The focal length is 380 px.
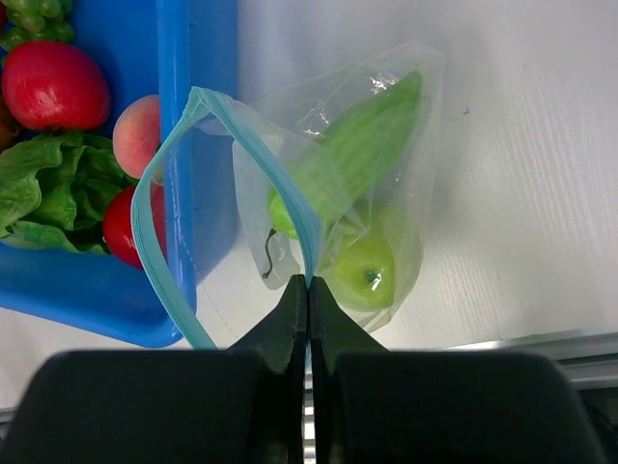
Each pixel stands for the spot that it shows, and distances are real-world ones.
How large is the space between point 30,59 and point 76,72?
0.031 meters

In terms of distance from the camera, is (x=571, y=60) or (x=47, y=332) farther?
(x=47, y=332)

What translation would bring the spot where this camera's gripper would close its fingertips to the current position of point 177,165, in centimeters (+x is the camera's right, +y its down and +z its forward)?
(-7.8, -6.1, 7.3)

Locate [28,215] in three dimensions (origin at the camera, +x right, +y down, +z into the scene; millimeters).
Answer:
(-232, -17, 305)

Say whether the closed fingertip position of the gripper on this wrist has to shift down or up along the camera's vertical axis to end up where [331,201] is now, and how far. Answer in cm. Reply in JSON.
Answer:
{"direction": "up", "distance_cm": 4.3}

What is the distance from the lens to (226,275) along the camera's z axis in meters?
0.380

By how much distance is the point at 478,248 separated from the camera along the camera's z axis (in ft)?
0.986

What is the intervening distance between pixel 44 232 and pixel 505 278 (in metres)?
0.380

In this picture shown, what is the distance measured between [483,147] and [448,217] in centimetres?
5.9

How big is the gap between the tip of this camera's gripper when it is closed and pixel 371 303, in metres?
0.127

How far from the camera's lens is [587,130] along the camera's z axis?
259 mm

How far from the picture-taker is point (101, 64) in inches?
14.10

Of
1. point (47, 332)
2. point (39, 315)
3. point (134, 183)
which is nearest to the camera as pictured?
point (39, 315)

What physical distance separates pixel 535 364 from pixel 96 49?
43.7cm

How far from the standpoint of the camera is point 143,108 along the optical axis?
11.10 inches

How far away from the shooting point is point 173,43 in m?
0.204

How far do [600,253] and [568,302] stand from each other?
0.043m

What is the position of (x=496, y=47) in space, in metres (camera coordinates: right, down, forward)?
(0.129, -0.132, 0.263)

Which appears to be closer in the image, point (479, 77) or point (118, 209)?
point (479, 77)

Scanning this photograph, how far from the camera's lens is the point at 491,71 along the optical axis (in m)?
0.267

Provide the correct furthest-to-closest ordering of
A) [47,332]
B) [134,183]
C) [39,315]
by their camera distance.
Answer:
[47,332] → [134,183] → [39,315]

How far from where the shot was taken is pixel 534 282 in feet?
0.966

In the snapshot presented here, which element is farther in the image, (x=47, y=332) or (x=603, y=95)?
(x=47, y=332)

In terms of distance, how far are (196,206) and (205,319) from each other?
0.644 ft

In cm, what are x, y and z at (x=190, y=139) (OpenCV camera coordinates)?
(-7.4, -5.8, 22.7)

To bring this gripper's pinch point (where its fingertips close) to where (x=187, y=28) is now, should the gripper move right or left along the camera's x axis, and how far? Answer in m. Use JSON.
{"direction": "left", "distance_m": 0.066}

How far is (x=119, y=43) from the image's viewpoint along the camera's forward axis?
0.347m
